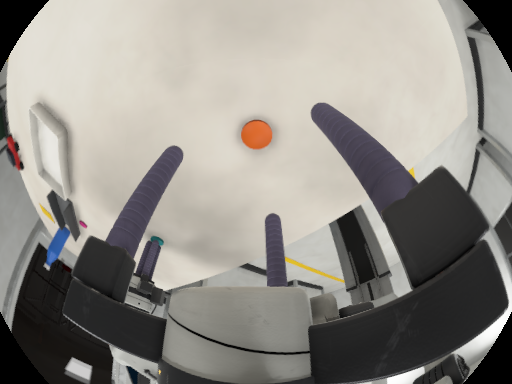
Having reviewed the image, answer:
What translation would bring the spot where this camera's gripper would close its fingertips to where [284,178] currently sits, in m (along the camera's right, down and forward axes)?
(0.041, 0.004, 0.096)

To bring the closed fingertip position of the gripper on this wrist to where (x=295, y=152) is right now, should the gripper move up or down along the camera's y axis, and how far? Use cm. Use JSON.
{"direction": "up", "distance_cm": 2.7}

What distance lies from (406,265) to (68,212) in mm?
622

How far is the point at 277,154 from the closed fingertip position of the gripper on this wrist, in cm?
8.0

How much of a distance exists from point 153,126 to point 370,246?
98.0cm

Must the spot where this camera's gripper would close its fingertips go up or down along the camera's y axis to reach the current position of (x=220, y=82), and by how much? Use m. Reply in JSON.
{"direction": "up", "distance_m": 0.092}

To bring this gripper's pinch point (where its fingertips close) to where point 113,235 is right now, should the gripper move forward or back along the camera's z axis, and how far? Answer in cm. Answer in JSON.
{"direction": "back", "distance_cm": 8.3}

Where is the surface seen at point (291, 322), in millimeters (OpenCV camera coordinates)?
(8, 31, 31)

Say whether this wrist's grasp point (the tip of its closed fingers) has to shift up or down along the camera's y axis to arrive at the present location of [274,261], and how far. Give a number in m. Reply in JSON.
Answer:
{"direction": "down", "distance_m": 0.080}

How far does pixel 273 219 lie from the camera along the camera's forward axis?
16.8cm

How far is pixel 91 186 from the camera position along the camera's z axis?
0.24 meters

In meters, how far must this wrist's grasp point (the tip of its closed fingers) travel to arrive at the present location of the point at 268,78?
0.10

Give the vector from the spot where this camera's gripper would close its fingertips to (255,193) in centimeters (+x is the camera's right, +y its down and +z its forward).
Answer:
(0.0, 2.5, 11.6)

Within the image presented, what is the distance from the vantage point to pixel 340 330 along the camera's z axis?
0.03 meters

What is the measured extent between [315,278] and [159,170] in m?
3.60

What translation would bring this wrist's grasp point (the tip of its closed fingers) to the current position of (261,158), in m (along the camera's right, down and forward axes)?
(0.008, -0.020, 0.075)

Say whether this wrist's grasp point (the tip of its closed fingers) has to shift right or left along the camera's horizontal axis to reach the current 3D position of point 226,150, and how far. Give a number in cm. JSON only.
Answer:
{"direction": "left", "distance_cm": 3.6}

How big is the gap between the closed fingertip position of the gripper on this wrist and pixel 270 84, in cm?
9.1

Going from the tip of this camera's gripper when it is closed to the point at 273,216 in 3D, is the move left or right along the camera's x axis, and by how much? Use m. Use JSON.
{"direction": "right", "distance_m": 0.019}

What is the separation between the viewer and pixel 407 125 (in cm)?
16.4
